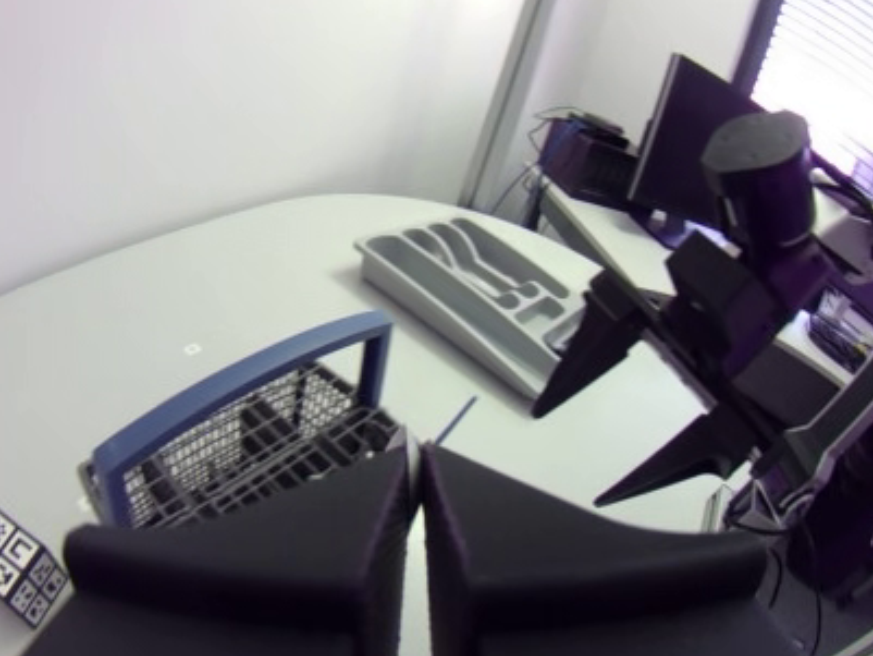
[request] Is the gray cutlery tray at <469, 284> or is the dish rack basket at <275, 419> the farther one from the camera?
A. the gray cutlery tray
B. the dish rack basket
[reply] A.
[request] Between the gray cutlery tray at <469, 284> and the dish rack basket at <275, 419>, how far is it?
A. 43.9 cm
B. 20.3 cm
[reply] A.
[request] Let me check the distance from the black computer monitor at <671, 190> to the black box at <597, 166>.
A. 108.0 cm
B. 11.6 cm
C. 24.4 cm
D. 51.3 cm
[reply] C.
